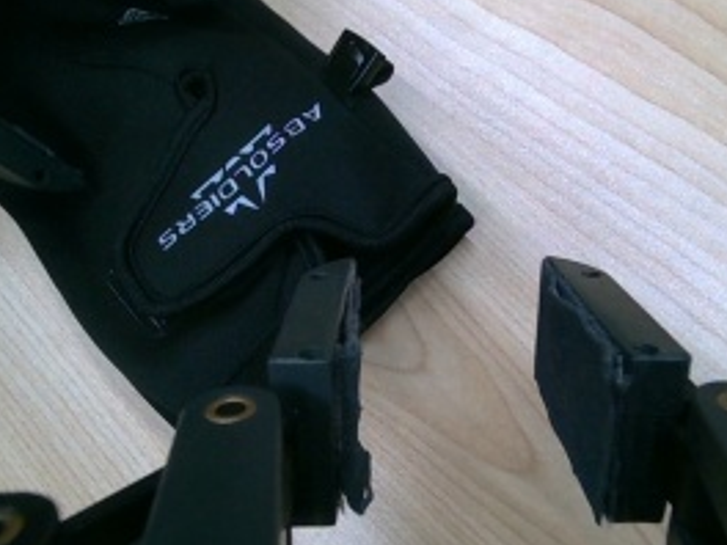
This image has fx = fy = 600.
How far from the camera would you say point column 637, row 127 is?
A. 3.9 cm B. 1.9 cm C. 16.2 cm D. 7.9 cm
C
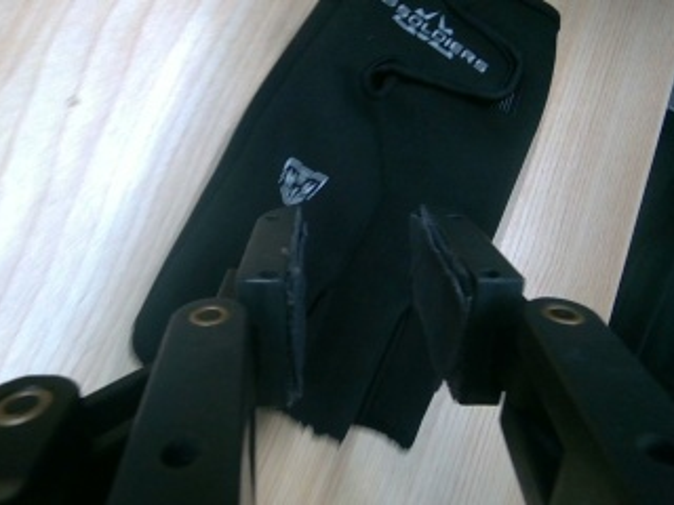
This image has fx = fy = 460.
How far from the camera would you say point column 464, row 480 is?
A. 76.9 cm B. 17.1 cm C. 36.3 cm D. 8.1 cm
B
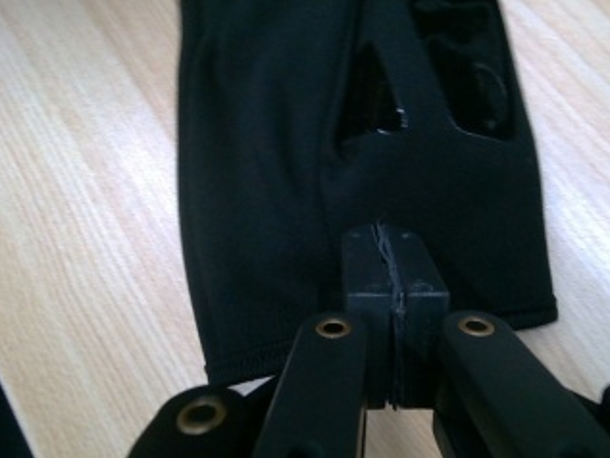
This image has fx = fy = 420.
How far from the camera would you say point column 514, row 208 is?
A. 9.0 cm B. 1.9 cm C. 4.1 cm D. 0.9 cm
A
